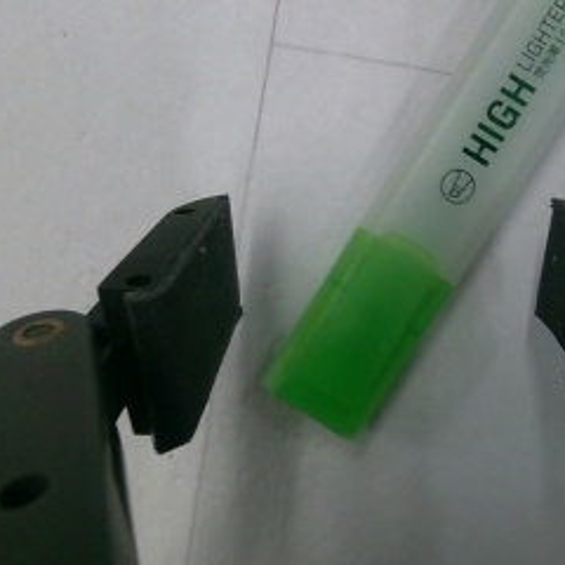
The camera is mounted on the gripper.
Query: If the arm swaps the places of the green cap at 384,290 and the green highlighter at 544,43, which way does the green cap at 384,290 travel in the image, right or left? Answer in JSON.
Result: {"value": "right"}
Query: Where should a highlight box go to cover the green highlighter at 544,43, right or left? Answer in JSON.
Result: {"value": "right"}
